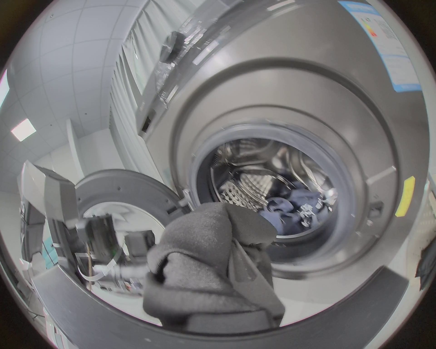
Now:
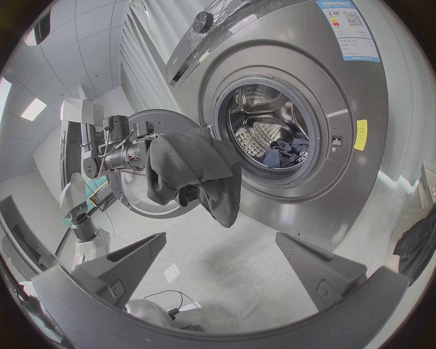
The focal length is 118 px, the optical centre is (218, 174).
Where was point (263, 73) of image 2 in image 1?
[264, 118]
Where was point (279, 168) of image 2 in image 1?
[284, 237]
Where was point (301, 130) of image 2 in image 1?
[299, 178]
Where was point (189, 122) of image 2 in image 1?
[159, 187]
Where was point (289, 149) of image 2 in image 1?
[290, 207]
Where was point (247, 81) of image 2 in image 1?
[238, 133]
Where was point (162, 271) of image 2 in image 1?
out of view
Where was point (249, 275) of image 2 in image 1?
out of view
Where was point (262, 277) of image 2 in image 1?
out of view
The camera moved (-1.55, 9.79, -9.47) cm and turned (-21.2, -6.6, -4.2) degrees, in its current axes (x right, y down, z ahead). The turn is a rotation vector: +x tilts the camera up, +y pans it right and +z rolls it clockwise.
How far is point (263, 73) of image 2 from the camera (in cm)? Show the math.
Match in image 1: (264, 118)
Lens distortion: too large to triangulate
Estimated depth ≈ 18.5 cm
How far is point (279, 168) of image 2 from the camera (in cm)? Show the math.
Match in image 1: (284, 237)
Lens distortion: too large to triangulate
Estimated depth ≈ 38.9 cm
